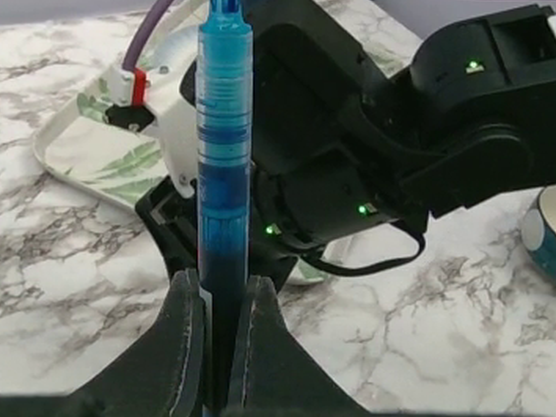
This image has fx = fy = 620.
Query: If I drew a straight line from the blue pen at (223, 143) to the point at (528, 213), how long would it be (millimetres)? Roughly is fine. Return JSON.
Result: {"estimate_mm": 578}
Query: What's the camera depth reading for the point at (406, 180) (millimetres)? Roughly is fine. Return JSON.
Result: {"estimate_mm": 277}
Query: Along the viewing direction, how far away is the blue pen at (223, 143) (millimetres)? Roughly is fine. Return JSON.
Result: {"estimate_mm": 107}
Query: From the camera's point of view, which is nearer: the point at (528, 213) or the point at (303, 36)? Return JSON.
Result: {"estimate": "point at (303, 36)"}
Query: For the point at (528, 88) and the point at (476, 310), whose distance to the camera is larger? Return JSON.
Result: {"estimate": "point at (476, 310)"}
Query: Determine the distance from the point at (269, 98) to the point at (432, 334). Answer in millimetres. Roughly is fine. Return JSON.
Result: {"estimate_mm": 344}
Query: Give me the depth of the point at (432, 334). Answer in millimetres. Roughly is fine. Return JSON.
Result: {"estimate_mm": 543}
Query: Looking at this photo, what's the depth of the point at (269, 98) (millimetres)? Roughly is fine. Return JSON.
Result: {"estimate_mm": 272}
